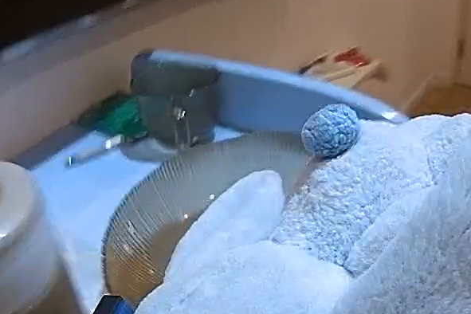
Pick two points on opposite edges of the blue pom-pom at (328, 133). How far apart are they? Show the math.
Real size ≈ 1.7 cm
Edge pixels: (305, 149), (356, 115)
Size in pixels = sqrt((356 - 305)^2 + (149 - 115)^2) = 61 px
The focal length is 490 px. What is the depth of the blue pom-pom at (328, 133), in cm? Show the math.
Distance from the camera = focal length * real size / size in pixels = 490 * 1.7 / 61 = 13.7 cm
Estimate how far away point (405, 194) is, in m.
0.111
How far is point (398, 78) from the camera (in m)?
1.818
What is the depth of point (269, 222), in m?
0.123
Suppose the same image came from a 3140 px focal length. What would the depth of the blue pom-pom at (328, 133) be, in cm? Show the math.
Distance from the camera = focal length * real size / size in pixels = 3140 * 1.7 / 61 = 87.5 cm
